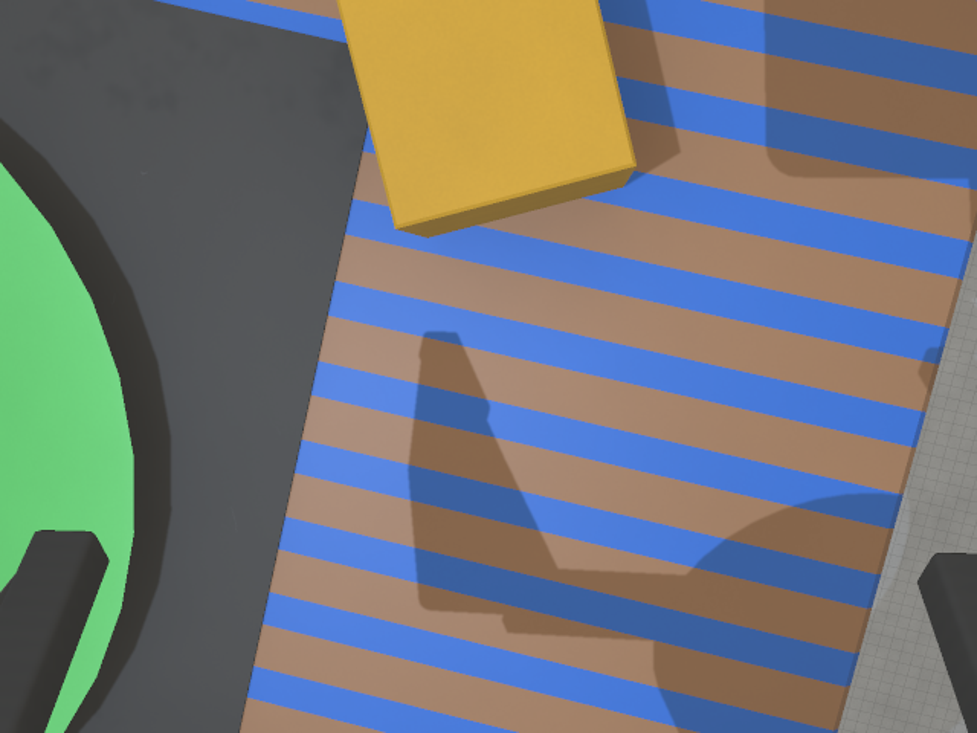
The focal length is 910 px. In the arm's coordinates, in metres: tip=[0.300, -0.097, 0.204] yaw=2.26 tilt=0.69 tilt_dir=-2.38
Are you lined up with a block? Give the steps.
Block: at (487, 106)
Spot straight below the gripper: (537, 416)
Gap right in the picture ≈ -0.009 m
Gap up in the picture ≈ 0.069 m
Picture right, in the arm's axes = (cos(yaw), sin(yaw)) = (cos(2.26), sin(2.26)) = (-0.636, 0.772)
Picture up, in the arm's axes = (-sin(yaw), cos(yaw)) = (-0.772, -0.636)
Move = gap right × picture right + gap up × picture up = -0.009 × (-0.636, 0.772) + 0.069 × (-0.772, -0.636) = (-0.048, -0.051) m
Goal = tip + move = (0.300, -0.097) + (-0.048, -0.051) = (0.252, -0.148) m
Distance to move = √((-0.048)² + (-0.051)²) = 0.070 m
Lined up (within 0.02 m)? 0.070 ≥ 0.02, so no
